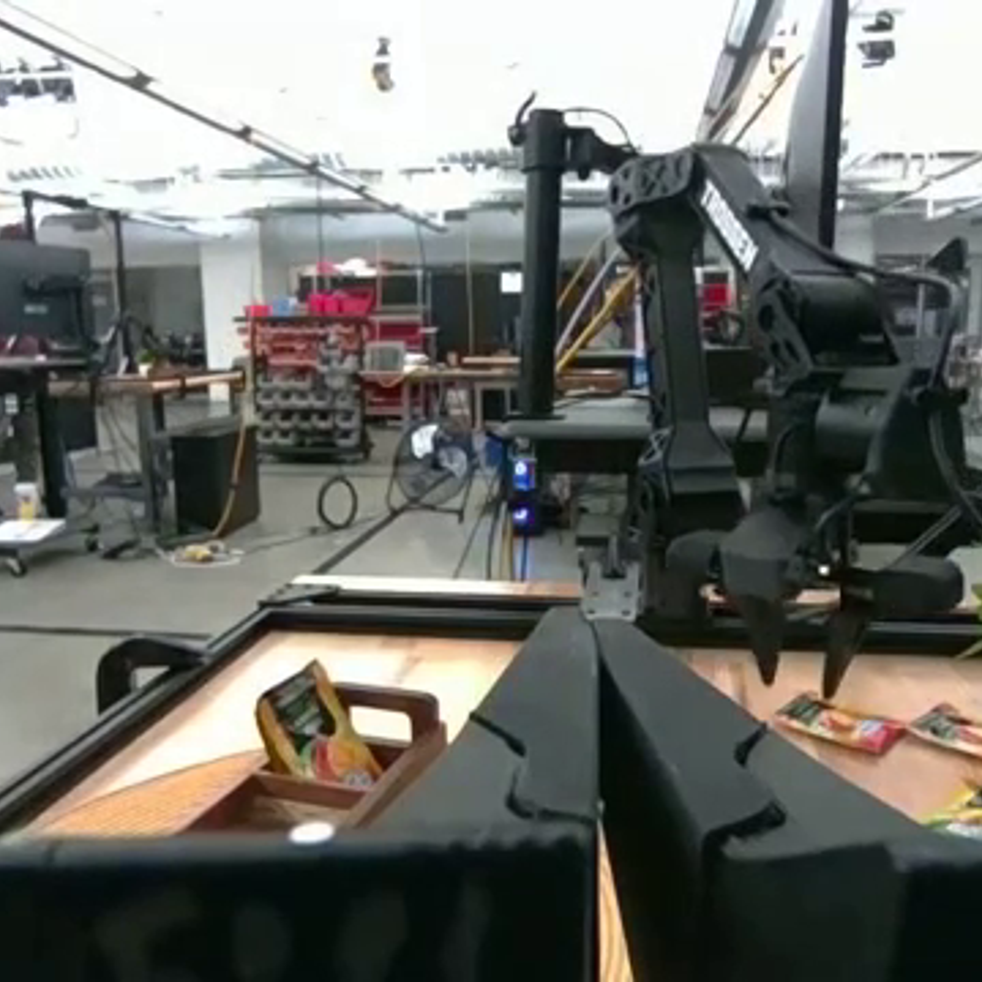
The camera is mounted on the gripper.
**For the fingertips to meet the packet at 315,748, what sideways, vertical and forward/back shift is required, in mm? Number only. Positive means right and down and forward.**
[-128, 247, 324]

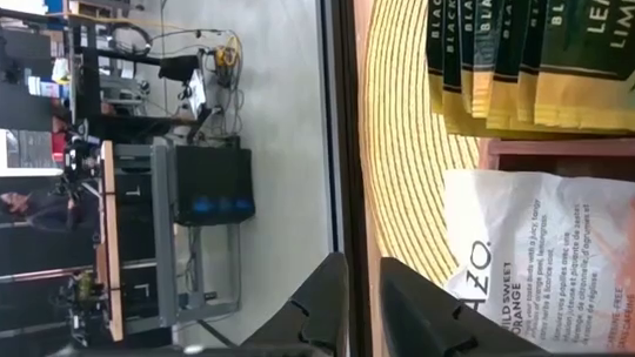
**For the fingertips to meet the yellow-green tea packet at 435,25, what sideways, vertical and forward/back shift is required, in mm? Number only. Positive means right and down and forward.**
[18, -66, 16]

